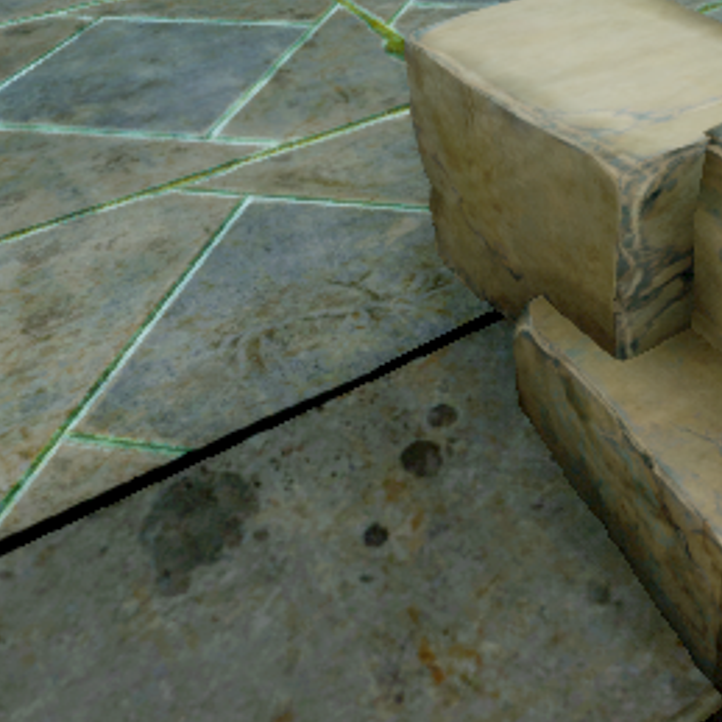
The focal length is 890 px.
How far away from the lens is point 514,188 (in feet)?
3.42

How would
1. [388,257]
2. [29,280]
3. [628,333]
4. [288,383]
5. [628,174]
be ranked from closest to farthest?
[628,174] → [628,333] → [288,383] → [388,257] → [29,280]

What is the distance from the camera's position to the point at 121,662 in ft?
3.47

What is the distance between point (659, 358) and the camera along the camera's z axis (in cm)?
98

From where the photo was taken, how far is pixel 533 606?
1039 mm

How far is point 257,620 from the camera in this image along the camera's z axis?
1.07 m

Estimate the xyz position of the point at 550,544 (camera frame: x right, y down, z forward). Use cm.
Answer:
(24, 22, 108)

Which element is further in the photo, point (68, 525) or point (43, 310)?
point (43, 310)

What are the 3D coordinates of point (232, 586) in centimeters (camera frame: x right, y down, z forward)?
(-13, 25, 109)

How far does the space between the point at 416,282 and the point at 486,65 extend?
0.48 m

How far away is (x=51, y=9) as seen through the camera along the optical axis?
274 cm

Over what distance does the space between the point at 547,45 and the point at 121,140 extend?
1203 millimetres

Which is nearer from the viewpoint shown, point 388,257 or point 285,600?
point 285,600

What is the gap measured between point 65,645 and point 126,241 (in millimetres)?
827

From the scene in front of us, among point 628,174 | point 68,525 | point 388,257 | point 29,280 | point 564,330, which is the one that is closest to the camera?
point 628,174

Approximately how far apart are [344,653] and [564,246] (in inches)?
20.0

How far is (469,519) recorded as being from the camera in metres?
1.11

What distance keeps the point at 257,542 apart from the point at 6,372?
571mm

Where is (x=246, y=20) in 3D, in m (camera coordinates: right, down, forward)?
(-0.30, -0.94, 2.49)

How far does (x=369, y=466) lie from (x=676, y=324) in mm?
427

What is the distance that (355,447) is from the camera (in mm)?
1190

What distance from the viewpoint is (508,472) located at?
1.15m

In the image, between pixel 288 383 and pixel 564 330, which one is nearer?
pixel 564 330
